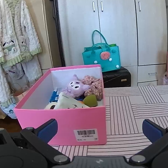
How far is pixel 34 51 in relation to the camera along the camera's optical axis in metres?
1.147

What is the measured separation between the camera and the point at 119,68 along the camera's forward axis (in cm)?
107.6

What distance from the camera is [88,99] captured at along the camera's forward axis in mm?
421

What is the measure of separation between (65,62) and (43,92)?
84.1 cm

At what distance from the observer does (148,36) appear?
1.117 metres

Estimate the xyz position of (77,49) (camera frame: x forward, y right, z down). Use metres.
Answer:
(1.190, -0.065, -0.318)

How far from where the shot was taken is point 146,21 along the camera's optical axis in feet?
3.479

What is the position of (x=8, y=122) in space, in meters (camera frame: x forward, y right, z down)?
(1.425, -0.970, 0.465)

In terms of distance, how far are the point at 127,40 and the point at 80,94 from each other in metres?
0.921

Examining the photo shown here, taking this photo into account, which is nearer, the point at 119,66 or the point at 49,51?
the point at 119,66

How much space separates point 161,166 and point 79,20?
1.209 metres

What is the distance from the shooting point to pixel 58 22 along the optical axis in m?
1.119

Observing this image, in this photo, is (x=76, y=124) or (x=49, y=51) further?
(x=49, y=51)

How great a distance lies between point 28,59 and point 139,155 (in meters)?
1.215

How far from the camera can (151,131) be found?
0.105 metres

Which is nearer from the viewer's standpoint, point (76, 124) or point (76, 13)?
point (76, 124)

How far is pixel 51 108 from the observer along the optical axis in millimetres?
319

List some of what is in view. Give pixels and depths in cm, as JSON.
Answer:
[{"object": "green sponge", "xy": [91, 100], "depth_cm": 42.0}, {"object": "pink box", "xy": [62, 122], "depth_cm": 25.8}, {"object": "robe", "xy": [9, 33], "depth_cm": 86.4}, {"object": "floral scrunchie", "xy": [93, 86], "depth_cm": 44.8}, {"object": "striped table", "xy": [160, 104], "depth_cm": 39.3}, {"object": "white pouch", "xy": [67, 102], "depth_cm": 32.0}]
